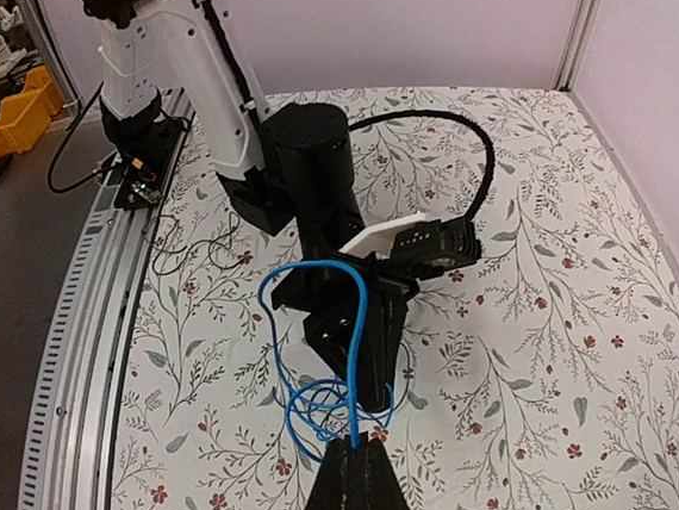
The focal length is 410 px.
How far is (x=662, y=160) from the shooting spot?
463mm

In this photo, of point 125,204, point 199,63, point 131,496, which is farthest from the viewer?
point 125,204

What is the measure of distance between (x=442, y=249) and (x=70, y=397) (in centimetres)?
43.5

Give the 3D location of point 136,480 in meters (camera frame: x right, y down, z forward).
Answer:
(-0.207, 0.229, 0.334)

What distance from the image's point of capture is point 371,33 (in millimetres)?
649

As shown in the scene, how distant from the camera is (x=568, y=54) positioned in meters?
0.649

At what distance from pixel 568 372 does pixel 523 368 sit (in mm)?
54

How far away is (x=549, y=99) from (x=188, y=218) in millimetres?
658

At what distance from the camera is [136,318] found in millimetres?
441

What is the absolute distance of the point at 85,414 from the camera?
371 mm

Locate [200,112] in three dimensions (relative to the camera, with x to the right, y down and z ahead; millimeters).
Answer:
(-117, -119, 315)

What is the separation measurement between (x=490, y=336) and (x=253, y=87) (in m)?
0.338

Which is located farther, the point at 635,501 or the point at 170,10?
the point at 635,501

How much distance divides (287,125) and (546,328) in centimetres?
34.3

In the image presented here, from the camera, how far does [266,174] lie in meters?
0.335

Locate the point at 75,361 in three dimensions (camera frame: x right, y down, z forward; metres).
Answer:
(-0.316, 0.129, 0.406)

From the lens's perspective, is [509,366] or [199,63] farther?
[509,366]

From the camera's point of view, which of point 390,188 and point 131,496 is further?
point 390,188

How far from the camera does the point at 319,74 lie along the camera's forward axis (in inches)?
28.33

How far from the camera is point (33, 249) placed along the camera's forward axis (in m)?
0.508

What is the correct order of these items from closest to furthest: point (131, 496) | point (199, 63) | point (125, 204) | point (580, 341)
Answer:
point (199, 63)
point (131, 496)
point (580, 341)
point (125, 204)

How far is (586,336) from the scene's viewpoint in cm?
39.6

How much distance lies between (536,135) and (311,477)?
0.590 m
